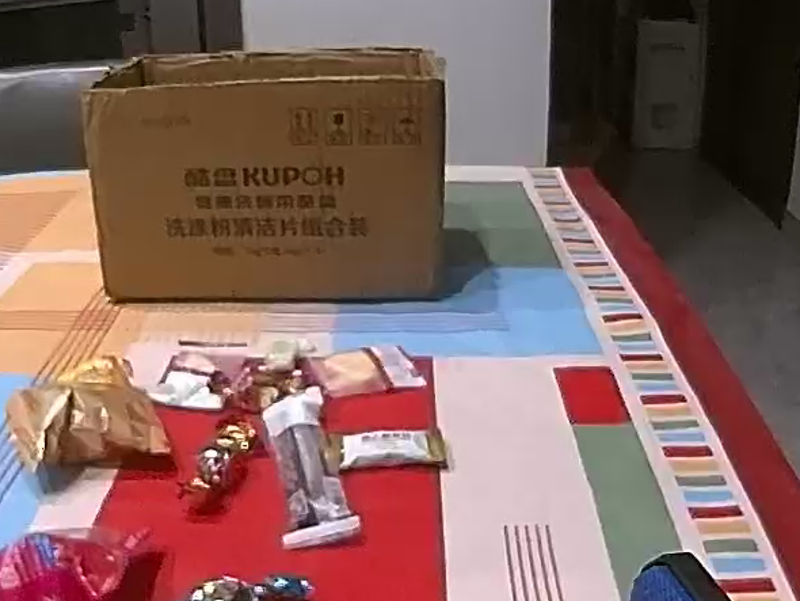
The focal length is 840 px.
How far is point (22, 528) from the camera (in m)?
0.368
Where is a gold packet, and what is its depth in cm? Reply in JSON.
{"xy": [92, 415], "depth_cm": 39.7}
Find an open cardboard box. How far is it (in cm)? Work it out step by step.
Pixel: (269, 189)
Edge pixels: (89, 181), (445, 173)
Size in the image = sqrt((445 - 89)^2 + (181 - 173)^2) = 356 px
Real size: about 23.2 cm
Distance from the camera = focal length * real size / size in the image = 840 * 23.2 / 356 = 54.7 cm
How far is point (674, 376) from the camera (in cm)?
45.1
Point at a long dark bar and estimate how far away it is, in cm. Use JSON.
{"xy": [312, 467], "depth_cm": 37.6}
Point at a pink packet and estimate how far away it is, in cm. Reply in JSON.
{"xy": [58, 578], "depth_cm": 30.7}
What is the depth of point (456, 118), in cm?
158.6
